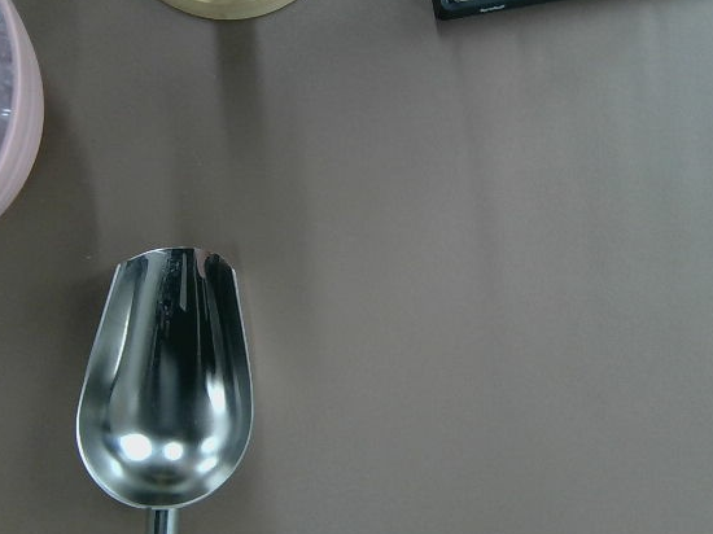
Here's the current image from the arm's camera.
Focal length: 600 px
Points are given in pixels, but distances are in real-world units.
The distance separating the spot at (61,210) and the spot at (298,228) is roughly 0.15 m.
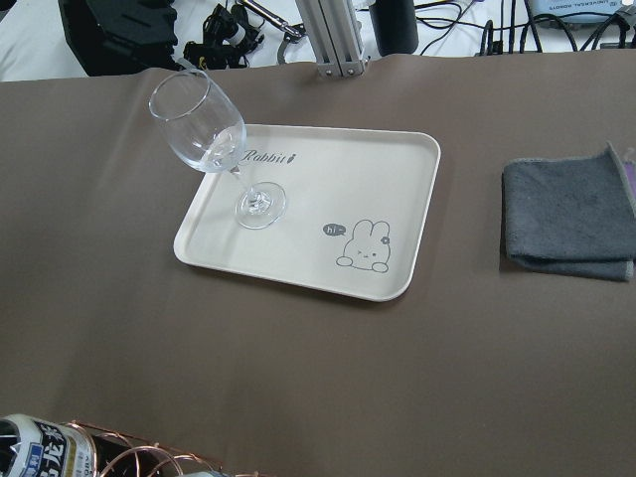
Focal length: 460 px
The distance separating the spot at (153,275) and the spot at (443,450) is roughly 0.40 m.
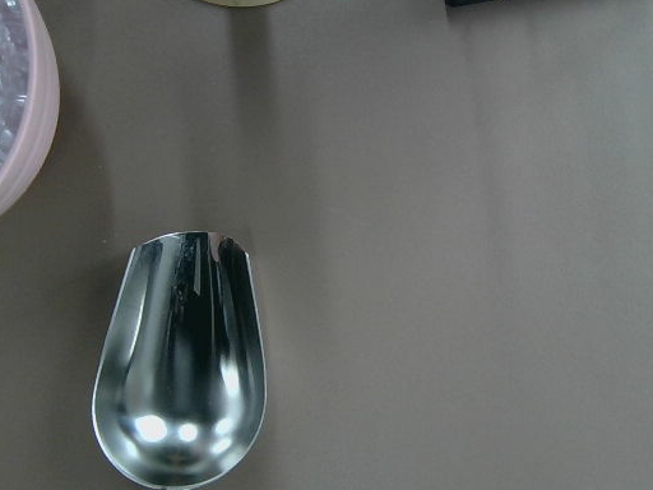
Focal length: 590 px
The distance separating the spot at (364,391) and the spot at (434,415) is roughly 0.05 m.
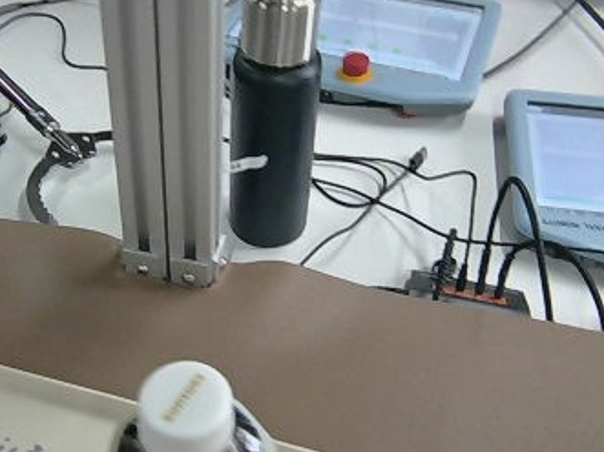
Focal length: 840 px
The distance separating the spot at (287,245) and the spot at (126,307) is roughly 0.22 m.
